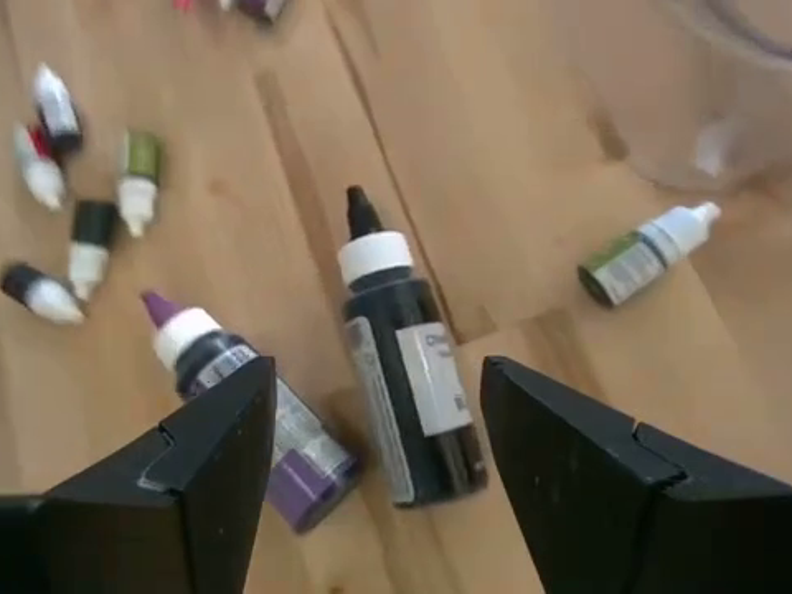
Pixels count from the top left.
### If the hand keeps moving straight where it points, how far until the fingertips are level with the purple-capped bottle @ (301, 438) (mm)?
77 mm

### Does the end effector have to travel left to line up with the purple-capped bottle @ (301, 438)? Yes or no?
Yes

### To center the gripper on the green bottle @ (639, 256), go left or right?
Right

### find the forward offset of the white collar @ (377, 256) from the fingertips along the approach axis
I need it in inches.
3.7 in

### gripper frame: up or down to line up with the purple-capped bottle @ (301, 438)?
Down

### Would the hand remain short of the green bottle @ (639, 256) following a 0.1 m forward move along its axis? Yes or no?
No

